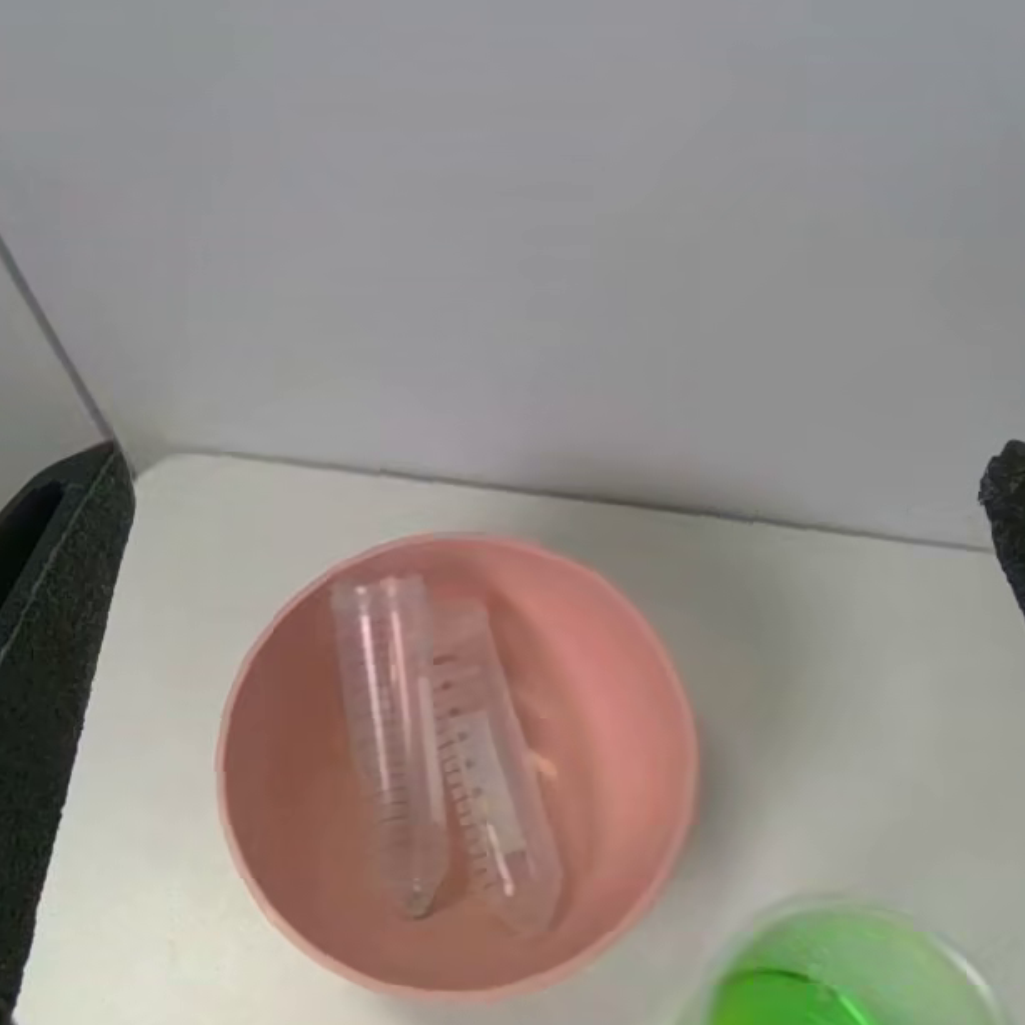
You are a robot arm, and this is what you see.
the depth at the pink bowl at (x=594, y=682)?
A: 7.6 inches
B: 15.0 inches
B
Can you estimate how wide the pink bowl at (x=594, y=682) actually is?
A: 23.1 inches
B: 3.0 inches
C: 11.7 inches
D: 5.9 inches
D
